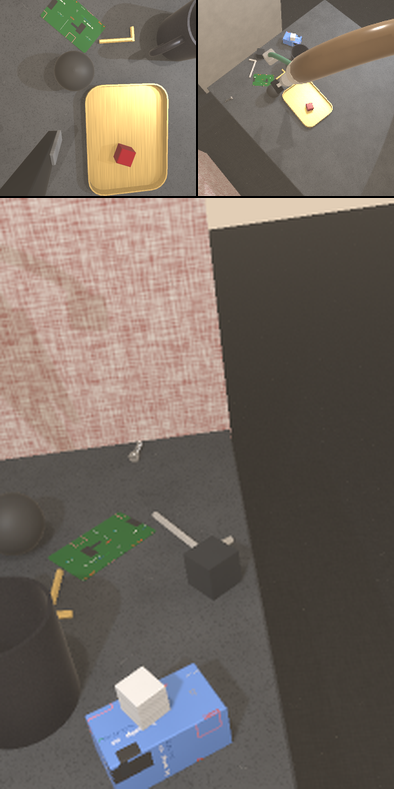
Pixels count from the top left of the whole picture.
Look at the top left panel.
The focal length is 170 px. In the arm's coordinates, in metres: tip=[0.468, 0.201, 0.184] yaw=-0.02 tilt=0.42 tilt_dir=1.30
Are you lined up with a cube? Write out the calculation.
Cube: pixel (124, 155)
Going straight down, the gripper lands at: (99, 102)
Gap right in the image ~ 0.036 m
Gap up in the image ~ -0.081 m
Image right, in the arm's axes = (cos(yaw), sin(yaw)) = (cos(-0.02), sin(-0.02)) = (1.000, -0.020)
Image up, in the arm's axes = (-sin(yaw), cos(yaw)) = (0.020, 1.000)
Move = gap right * image right + gap up * image up = 0.036 * (1.000, -0.020) + (-0.081) * (0.020, 1.000) = (0.034, -0.082) m
Goal = tip + move = (0.468, 0.201) + (0.034, -0.082) = (0.502, 0.119) m
Length of the move = sqrt(0.034**2 + (-0.082)**2) = 0.089 m
Lined up (within 0.02 m)? 0.089 >= 0.02, so no
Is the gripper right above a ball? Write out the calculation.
Ball: pixel (74, 70)
Going straight down, the gripper lands at: (99, 102)
Gap right in the image ~ -0.041 m
Gap up in the image ~ 0.046 m
Image right, in the arm's axes = (cos(yaw), sin(yaw)) = (cos(-0.02), sin(-0.02)) = (1.000, -0.020)
Image up, in the arm's axes = (-sin(yaw), cos(yaw)) = (0.020, 1.000)
Move = gap right * image right + gap up * image up = -0.041 * (1.000, -0.020) + 0.046 * (0.020, 1.000) = (-0.040, 0.047) m
Goal = tip + move = (0.468, 0.201) + (-0.040, 0.047) = (0.428, 0.248) m
Length of the move = sqrt((-0.040)**2 + 0.047**2) = 0.062 m
Lined up (within 0.02 m)? 0.062 >= 0.02, so no
